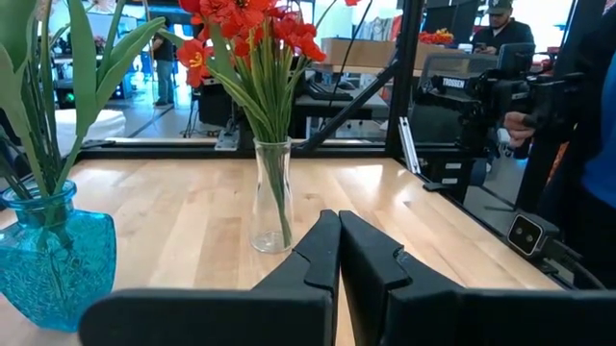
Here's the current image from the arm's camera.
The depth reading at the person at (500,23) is 327.5 centimeters.
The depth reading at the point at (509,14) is 322.5 centimeters.
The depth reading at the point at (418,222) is 49.2 centimeters.
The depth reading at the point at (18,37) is 20.1 centimeters.
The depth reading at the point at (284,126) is 35.6 centimeters.
